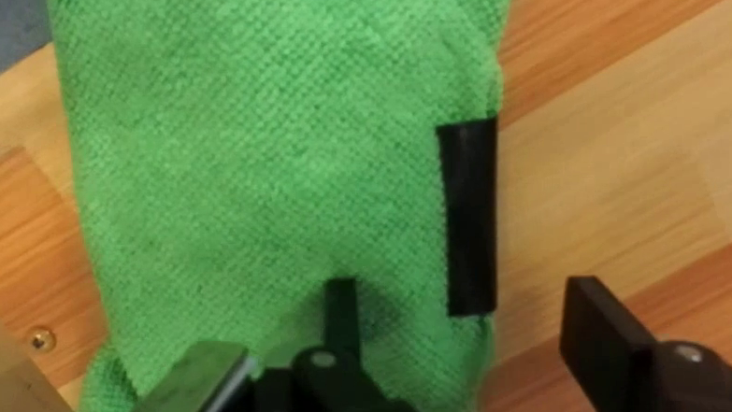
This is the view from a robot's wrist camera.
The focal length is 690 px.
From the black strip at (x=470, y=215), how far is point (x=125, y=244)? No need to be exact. Around 8 cm.
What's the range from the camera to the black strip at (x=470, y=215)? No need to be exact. Around 17 cm.
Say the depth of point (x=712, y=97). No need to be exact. Around 18 cm.
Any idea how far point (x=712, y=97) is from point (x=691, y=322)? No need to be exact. Around 6 cm.
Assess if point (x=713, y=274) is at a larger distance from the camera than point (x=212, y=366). Yes.
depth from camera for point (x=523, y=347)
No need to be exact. Around 19 cm.
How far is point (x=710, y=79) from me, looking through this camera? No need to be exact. Around 18 cm.
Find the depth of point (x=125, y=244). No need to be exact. Around 17 cm.
